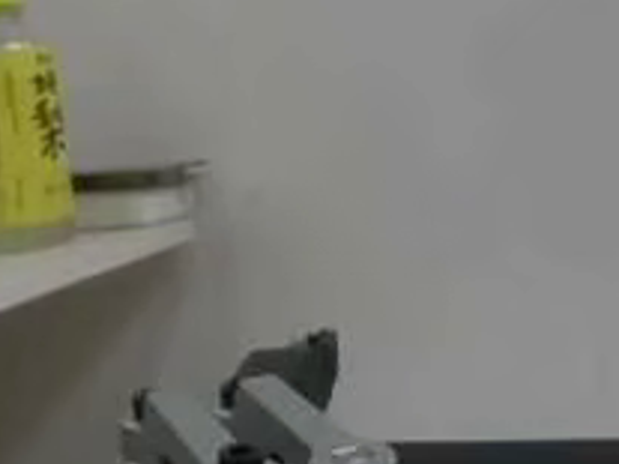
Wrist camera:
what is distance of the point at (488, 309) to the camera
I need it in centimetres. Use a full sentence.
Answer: The depth of the point at (488, 309) is 72.8 centimetres.
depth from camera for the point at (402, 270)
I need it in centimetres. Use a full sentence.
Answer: The range from the camera to the point at (402, 270) is 74.6 centimetres.
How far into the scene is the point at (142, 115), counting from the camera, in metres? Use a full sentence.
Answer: The camera sees the point at (142, 115) at a depth of 0.795 metres.
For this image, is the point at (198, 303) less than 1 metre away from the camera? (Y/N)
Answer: Y
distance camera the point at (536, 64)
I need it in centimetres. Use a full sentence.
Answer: In camera coordinates, the point at (536, 64) has a depth of 68.9 centimetres.
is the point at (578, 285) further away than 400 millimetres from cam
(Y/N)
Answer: Y
